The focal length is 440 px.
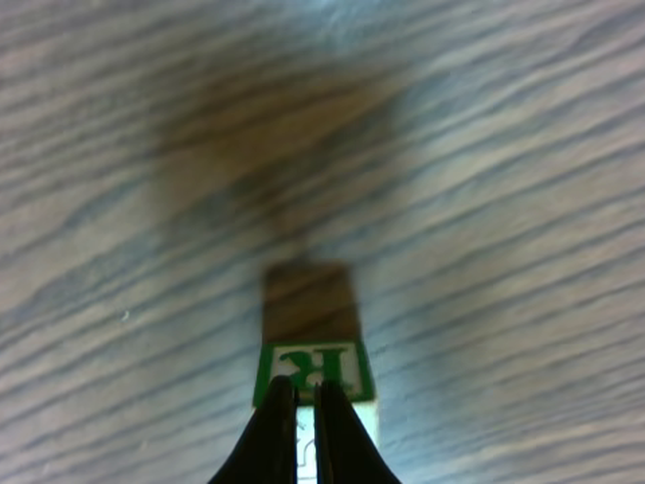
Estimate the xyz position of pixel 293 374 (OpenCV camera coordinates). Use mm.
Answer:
(-8, 34, 113)

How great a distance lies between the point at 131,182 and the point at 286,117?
0.043 m

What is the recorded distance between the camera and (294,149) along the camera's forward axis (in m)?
0.109

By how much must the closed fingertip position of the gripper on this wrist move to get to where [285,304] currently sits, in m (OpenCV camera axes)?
(-0.009, -0.017, 0.029)

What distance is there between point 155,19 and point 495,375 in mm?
134

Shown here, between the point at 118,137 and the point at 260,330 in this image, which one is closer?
the point at 118,137

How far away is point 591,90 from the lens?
10.6 centimetres

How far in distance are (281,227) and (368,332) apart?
41mm

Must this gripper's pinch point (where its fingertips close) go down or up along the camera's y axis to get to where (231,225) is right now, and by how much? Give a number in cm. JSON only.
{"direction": "up", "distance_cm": 3.9}

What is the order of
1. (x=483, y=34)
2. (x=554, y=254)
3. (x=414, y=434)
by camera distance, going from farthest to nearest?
(x=414, y=434) > (x=554, y=254) > (x=483, y=34)

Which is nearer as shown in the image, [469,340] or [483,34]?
[483,34]

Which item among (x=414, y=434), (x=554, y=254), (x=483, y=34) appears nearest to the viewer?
(x=483, y=34)

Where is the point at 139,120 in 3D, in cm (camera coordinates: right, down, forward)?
(-4.5, -2.9, 10.5)

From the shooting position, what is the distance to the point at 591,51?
10.3 cm

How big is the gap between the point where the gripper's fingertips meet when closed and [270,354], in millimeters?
30

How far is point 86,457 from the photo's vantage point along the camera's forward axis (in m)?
0.140

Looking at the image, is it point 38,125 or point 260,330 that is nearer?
point 38,125

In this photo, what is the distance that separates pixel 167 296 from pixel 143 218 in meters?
0.023

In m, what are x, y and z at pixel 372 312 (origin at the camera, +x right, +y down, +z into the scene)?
(0.014, 0.020, 0.125)

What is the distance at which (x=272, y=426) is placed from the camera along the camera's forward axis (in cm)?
7.0

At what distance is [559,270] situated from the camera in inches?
4.83

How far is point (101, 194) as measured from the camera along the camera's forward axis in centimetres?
11.0

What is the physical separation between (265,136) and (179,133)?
0.021 m

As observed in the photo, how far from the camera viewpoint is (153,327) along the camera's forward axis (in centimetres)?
12.4

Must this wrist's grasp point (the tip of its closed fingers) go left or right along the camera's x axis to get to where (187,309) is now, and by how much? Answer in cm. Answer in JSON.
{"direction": "left", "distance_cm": 3.7}

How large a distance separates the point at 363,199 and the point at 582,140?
0.057 m

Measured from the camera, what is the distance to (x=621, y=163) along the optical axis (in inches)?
4.43
